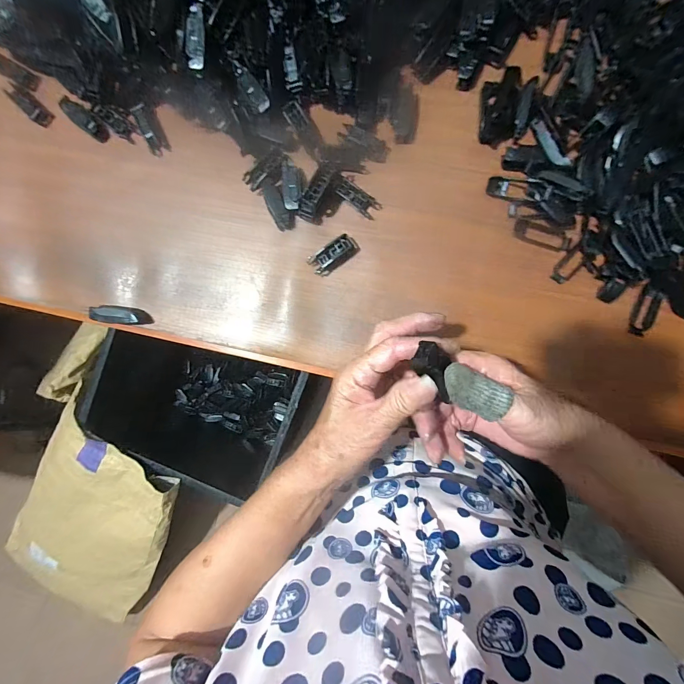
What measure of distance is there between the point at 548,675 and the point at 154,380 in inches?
36.07

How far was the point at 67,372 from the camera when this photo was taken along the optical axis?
2.510 ft

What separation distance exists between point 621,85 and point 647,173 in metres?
0.081

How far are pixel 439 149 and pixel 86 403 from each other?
2.700 feet

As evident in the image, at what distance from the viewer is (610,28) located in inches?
11.80

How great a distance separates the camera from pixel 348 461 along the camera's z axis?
0.753 feet

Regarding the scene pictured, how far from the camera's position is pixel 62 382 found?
0.765 meters

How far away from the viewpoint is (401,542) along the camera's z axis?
11.12 inches

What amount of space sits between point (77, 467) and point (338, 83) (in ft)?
2.830

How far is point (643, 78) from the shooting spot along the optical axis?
28.7cm

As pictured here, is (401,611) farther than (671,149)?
No

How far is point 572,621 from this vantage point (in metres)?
0.219

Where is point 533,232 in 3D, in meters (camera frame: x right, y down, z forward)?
(0.188, -0.108, 0.327)

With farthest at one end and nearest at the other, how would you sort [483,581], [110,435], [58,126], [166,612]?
[110,435], [58,126], [166,612], [483,581]

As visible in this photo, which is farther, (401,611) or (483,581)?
(483,581)

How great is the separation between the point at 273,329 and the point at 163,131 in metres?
0.244

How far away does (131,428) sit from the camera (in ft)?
2.659

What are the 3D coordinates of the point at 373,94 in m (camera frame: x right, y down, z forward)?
(0.031, -0.240, 0.323)

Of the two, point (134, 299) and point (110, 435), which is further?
point (110, 435)

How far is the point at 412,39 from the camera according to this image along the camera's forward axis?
1.004 ft

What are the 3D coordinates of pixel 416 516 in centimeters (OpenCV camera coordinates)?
(6.7, 15.7, 30.0)

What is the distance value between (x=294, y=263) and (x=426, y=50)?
0.765ft

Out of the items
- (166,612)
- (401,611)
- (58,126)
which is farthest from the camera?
(58,126)
